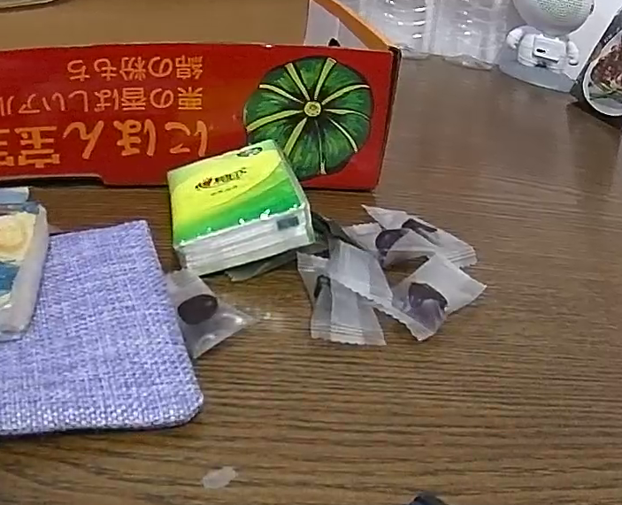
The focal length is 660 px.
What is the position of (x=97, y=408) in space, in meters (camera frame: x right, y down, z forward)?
(-0.056, 0.041, 0.165)

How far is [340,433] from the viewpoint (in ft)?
0.584

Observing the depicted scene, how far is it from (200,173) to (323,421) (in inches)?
4.92

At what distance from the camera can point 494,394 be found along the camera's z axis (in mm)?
200

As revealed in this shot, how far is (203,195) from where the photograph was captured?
0.816ft

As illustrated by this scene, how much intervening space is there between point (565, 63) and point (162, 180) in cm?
48.5

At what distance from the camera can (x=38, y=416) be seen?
0.521 feet

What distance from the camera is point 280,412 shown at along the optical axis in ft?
0.598

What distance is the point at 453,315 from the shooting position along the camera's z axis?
0.236 metres

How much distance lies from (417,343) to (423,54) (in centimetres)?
46.8

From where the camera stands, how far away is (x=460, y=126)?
0.437 meters

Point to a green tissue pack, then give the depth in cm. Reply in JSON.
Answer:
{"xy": [239, 210], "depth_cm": 23.3}

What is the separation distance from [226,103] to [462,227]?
118 millimetres

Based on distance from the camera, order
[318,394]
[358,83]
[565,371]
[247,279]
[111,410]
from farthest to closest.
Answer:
[358,83]
[247,279]
[565,371]
[318,394]
[111,410]

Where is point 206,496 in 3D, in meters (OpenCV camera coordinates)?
(-0.025, 0.060, 0.153)

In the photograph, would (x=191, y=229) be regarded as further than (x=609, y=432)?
Yes

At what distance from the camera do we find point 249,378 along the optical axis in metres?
0.194

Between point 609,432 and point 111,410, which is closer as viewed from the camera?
point 111,410
